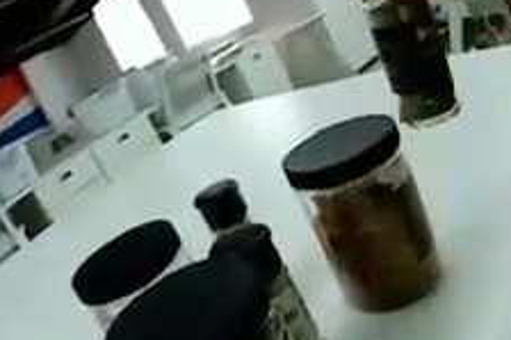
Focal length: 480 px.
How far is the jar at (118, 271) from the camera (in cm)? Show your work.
Real span ≈ 8.3 cm
Edge pixels: (83, 305), (170, 224)
Span in pixels = √((170 − 83)² + (305 − 224)²) = 119 px
Distance = focal length × real span ÷ span in pixels = 480 × 8.3 ÷ 119 = 33.5 cm
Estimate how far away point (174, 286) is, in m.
0.246
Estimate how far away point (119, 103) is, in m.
2.772
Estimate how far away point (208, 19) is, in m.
5.482
